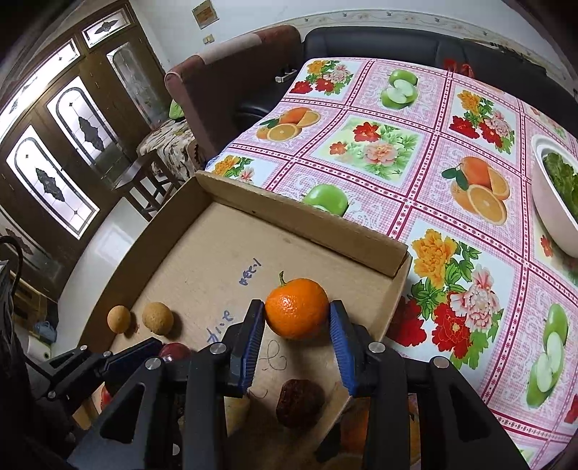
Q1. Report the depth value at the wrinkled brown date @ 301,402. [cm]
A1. 10.0

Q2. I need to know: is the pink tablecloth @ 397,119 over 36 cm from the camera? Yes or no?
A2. No.

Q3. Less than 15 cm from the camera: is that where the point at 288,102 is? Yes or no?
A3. No.

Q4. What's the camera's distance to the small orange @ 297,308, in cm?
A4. 11.1

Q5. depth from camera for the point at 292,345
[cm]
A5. 13.3

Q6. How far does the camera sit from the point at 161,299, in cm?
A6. 17.3

